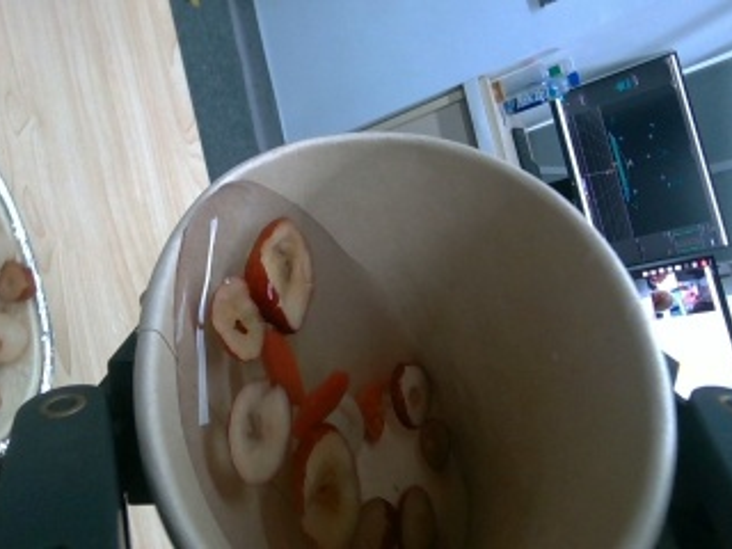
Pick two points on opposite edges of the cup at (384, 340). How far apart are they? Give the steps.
True size ≈ 7.5 cm
Opposite edges: (140, 340), (653, 340)
Apparent size = 653 - 140 = 513 px
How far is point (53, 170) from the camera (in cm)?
36.2
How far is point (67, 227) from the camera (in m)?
0.362
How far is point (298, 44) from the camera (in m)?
1.611
